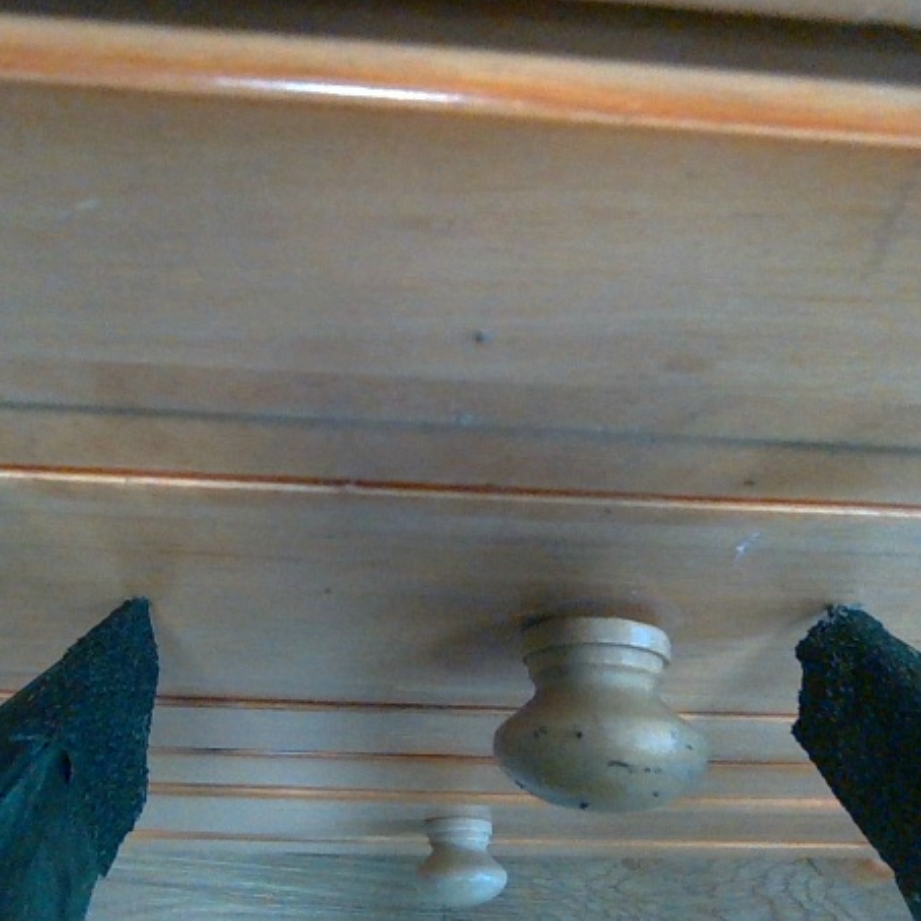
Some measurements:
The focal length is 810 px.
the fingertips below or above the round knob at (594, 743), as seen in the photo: Above
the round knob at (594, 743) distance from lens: 9 centimeters
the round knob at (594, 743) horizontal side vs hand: Right
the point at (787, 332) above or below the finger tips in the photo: Above
